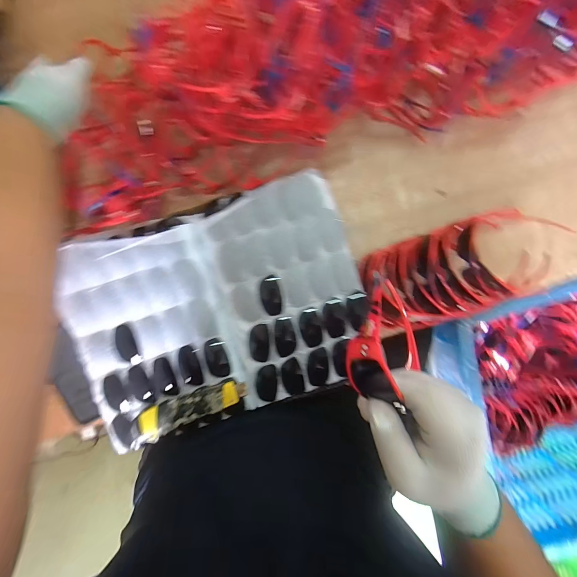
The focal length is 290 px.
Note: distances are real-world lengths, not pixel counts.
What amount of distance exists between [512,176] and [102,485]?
1.256 metres

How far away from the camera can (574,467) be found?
0.700 meters

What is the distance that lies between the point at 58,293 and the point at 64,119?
0.657 ft

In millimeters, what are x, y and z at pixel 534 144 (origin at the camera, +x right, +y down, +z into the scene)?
(409, -239, 478)

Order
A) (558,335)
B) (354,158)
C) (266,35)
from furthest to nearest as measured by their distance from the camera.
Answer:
(558,335) > (354,158) > (266,35)

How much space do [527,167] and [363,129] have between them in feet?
0.948

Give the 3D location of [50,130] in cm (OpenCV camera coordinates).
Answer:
(-24.5, -16.3, 29.7)

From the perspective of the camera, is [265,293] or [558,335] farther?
[558,335]

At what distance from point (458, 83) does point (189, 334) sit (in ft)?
1.613

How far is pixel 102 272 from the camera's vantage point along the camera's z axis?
37.2cm

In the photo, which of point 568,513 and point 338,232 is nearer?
point 338,232

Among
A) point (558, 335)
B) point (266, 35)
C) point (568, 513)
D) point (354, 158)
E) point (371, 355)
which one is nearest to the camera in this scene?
point (371, 355)

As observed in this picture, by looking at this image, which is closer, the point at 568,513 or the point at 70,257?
the point at 70,257

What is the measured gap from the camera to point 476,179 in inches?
19.16

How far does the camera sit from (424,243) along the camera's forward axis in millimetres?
410

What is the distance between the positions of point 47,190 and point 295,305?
0.288 metres

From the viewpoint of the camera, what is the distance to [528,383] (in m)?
0.782

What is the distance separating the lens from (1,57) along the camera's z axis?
0.432 metres

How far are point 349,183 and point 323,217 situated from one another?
0.408 feet

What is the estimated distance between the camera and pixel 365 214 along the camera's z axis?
477 mm

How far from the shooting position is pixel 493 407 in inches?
29.93

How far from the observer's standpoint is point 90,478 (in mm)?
832

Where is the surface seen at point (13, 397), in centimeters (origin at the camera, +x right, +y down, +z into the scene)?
(-16.5, 6.5, 17.3)
